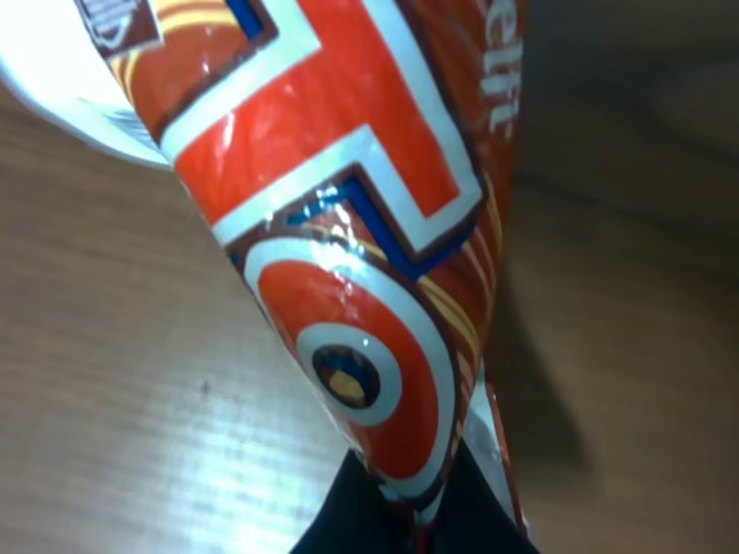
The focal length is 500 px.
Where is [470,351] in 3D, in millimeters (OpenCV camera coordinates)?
(14, 11, 70)

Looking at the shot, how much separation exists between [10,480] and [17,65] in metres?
0.138

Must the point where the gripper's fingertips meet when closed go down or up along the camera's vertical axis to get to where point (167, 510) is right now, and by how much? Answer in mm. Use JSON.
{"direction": "down", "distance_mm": 39}

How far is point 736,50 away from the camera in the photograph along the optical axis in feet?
0.453

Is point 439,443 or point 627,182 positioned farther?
point 627,182

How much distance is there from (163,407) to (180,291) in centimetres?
3.7

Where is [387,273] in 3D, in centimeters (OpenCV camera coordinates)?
(0.2, 0.0, 6.1)

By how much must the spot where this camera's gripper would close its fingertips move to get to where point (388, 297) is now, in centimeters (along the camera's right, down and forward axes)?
(-0.3, -3.2, -3.3)

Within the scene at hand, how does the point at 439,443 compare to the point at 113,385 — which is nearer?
the point at 439,443

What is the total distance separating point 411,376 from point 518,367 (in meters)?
0.097

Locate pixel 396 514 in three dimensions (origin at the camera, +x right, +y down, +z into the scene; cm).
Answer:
(0.4, 3.3, 6.9)

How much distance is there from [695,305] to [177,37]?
0.155 m

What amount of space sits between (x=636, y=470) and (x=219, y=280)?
0.143 meters

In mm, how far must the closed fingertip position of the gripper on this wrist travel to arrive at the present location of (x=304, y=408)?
66

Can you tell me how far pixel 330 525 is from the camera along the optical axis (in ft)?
0.197

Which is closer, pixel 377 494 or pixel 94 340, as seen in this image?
pixel 377 494

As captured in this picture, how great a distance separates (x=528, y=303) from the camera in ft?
0.489

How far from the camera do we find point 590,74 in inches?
5.54

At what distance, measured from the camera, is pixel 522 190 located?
0.477 ft

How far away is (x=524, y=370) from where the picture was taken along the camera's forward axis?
15.1cm

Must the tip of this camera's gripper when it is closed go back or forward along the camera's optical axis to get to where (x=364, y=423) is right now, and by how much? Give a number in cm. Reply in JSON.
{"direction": "back", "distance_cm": 2.8}

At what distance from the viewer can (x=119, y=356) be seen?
0.157m

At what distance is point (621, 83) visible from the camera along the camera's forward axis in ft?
0.462

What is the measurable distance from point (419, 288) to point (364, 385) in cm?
1.4

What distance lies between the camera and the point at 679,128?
141 millimetres
